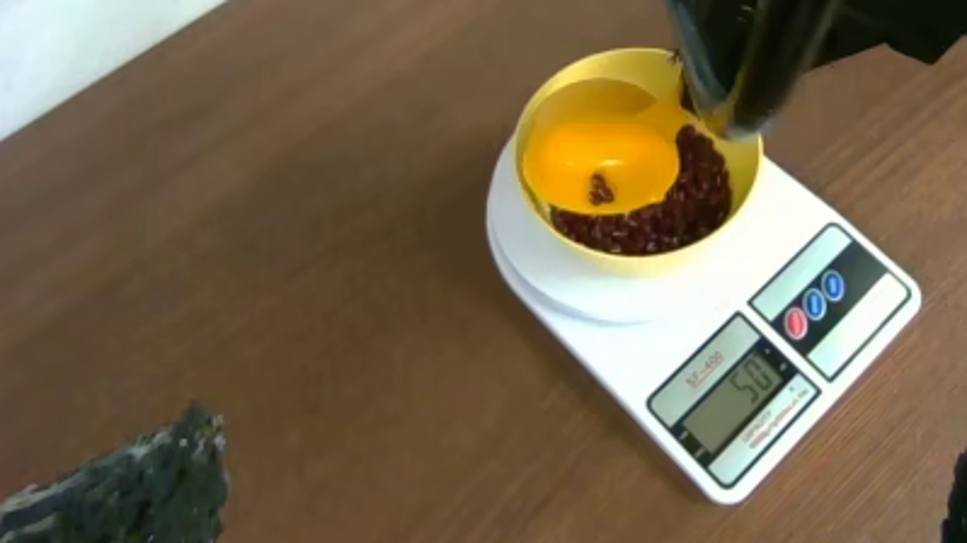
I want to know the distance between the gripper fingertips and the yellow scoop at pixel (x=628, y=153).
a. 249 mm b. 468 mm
a
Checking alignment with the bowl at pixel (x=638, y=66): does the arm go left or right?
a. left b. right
b
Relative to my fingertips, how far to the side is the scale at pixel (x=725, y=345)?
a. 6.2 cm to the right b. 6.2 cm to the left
a
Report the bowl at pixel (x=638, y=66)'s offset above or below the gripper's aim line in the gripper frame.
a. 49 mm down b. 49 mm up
a
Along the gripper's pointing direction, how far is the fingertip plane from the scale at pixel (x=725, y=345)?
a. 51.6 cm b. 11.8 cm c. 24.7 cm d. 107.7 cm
c
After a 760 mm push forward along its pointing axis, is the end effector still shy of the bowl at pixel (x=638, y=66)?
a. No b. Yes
a
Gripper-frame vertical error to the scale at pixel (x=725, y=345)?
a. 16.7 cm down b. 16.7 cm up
a
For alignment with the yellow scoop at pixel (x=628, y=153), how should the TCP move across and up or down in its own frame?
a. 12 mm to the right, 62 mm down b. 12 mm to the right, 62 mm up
a
